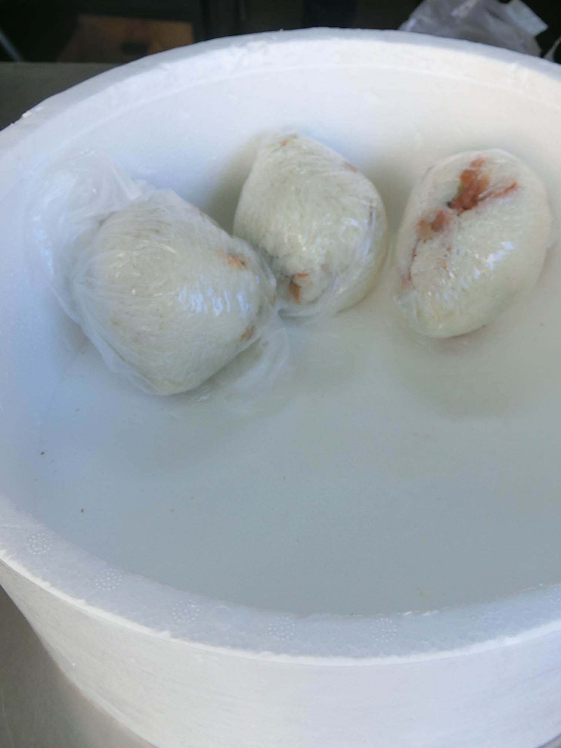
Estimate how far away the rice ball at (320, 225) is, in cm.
47.1
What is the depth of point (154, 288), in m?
0.379
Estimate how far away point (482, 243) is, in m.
0.422
